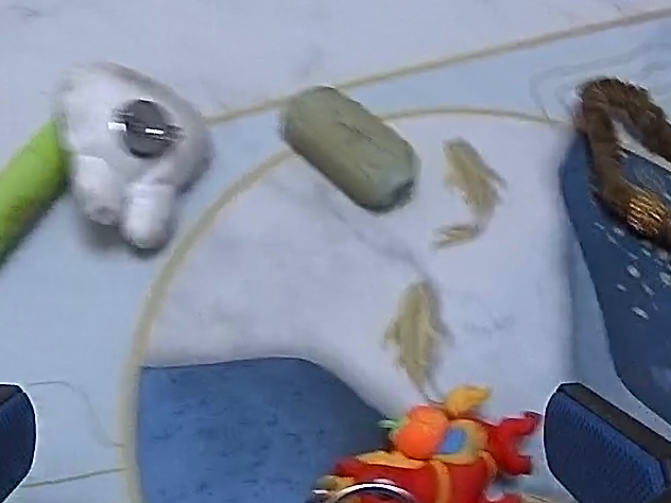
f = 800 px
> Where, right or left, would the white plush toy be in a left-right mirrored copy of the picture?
Right.
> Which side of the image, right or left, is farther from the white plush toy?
Right.
